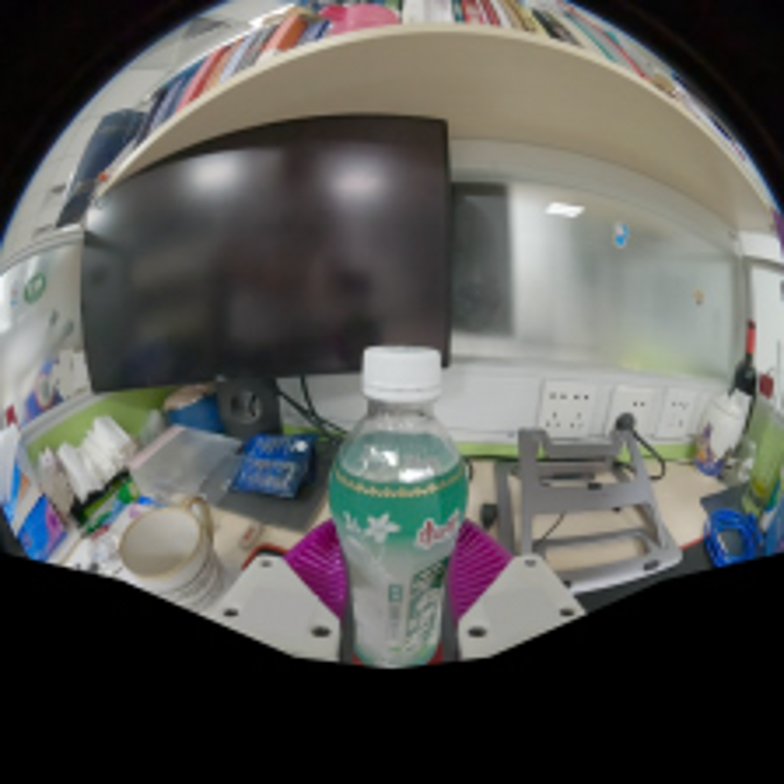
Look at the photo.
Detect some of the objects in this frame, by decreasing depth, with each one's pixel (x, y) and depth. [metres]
1. black speaker: [250, 407]; 0.467 m
2. white power socket: [565, 411]; 0.378 m
3. blue snack packet: [271, 463]; 0.366 m
4. white power socket: [631, 400]; 0.347 m
5. grey metal laptop stand: [558, 474]; 0.306 m
6. black monitor: [274, 250]; 0.292 m
7. white ceramic mug: [169, 551]; 0.196 m
8. white plastic bottle: [397, 484]; 0.091 m

